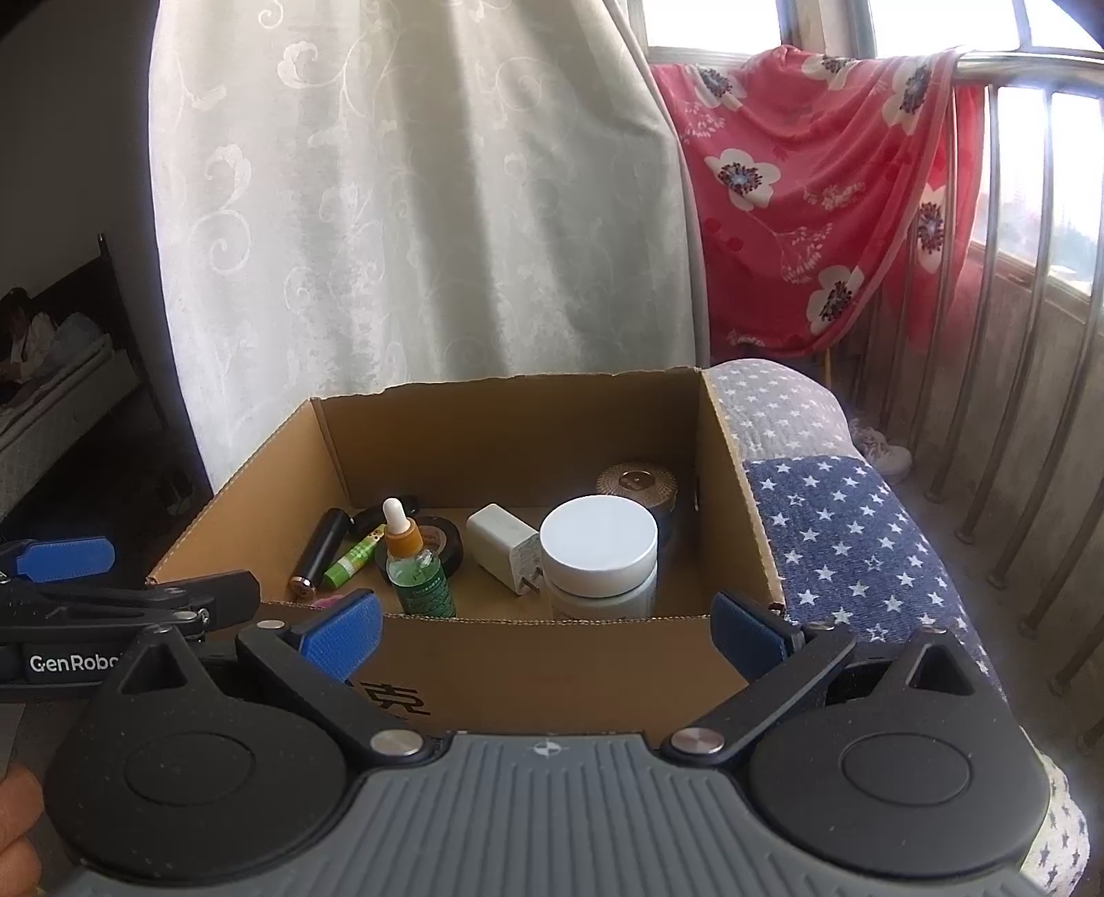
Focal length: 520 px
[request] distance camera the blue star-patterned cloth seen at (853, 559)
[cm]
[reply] Around 30.6 cm.
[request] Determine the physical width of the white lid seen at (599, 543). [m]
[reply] Roughly 0.047 m.
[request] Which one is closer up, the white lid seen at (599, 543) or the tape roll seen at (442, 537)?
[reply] It's the white lid.
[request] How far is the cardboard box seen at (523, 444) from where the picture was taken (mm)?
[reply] Depth: 375 mm.
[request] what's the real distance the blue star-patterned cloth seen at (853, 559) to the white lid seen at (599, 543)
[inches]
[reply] Roughly 8.4 in.
